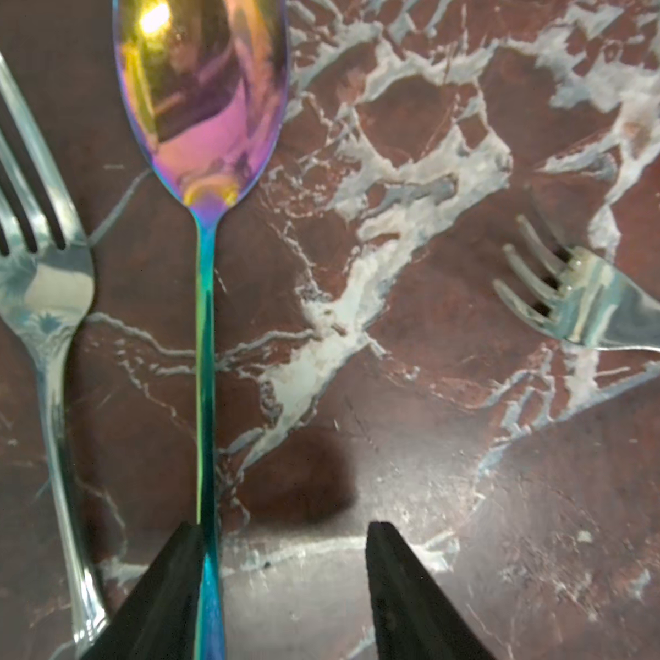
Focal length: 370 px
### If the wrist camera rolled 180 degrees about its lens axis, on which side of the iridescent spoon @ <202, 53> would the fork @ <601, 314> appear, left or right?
left

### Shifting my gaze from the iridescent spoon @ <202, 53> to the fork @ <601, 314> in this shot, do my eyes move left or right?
right

